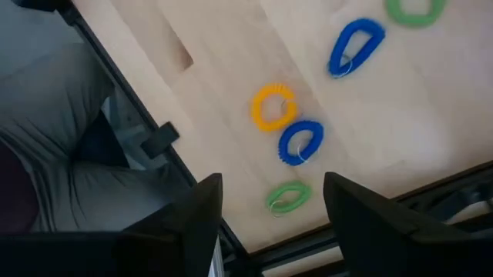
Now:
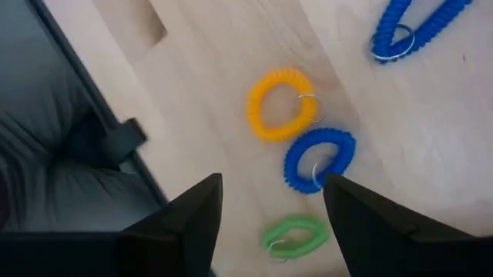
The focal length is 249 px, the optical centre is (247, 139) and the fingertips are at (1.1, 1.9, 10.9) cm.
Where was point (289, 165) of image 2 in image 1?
[281, 146]
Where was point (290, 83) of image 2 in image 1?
[279, 93]
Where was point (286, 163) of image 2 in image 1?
[280, 146]
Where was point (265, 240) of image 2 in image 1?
[268, 201]
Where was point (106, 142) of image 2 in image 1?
[149, 141]
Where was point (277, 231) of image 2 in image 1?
[276, 194]
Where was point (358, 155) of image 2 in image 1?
[325, 137]
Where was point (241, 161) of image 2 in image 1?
[248, 147]
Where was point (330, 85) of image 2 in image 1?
[305, 93]
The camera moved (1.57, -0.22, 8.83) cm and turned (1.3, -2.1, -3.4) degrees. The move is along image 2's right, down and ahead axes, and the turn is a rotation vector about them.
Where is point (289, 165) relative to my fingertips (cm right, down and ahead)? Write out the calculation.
Match in image 1: (281, 146)
Lens distortion: small
Corrected for the turn = (281, 146) rotated by (-1.3, 2.1, 3.4) degrees = (290, 154)
Parallax in y = 154 - 165 = -11 px
Pixels from centre = 154 - 139 = 15 px
Depth = (focal length · move down - pixels from centre · move ahead) / parallax = (249 · (-0.22) - 15 · 8.83) / (-11) = (-54.78 - 132.45) / (-11) = -187.23 / (-11) = 17.0 cm
Right of the camera = (x - centre x) · depth / focal length = (289 - 247) · 17.0 / 249 = 2.9 cm
Down from the camera = (y - centre y) · depth / focal length = (165 - 139) · 17.0 / 249 = 1.8 cm
From the fingertips = (right, down, depth) - fingertips = (2.9, 1.8, 17.0) - (1.1, 1.9, 10.9) = (1.8, -0.1, 6.1) cm
Would the fingertips close on that exact spot? no
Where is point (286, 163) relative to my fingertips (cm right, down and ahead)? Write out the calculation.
Match in image 1: (280, 146)
Lens distortion: small
Corrected for the turn = (280, 146) rotated by (-1.3, 2.1, 3.4) degrees = (289, 154)
Parallax in y = 154 - 163 = -9 px, too small to triangulate
Estimated depth ≈ 18.0 cm
Right of the camera = (x - centre x) · depth / focal length = (286 - 247) · 18.0 / 249 = 2.8 cm
Down from the camera = (y - centre y) · depth / focal length = (163 - 139) · 18.0 / 249 = 1.7 cm
From the fingertips = (right, down, depth) - fingertips = (2.8, 1.7, 18.0) - (1.1, 1.9, 10.9) = (1.7, -0.2, 7.1) cm
Would the fingertips close on that exact spot? no
